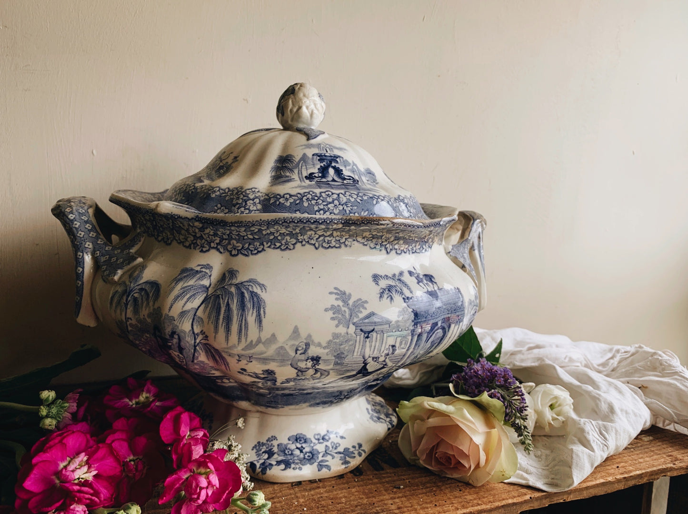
(1) how far between the tureen pedestal foot located at <305, 437> and the ceramic tureen located at <283, 286>
I need it in centimeters. Round it.
Solution: 16 centimetres
(2) Which is the more faraway one, the ceramic tureen or the tureen pedestal foot?
Solution: The tureen pedestal foot
(3) Identify the one closer to the camera: the point at <281, 156> or the point at <154, 29>.
Solution: The point at <281, 156>
(4) distance camera the tureen handle located at <94, 248>
I need it in centimeters. Round it.
Solution: 57 centimetres
(5) how far away is the point at <138, 291> from the camera in this shot
I need it in centimeters. Round it.
Solution: 53 centimetres
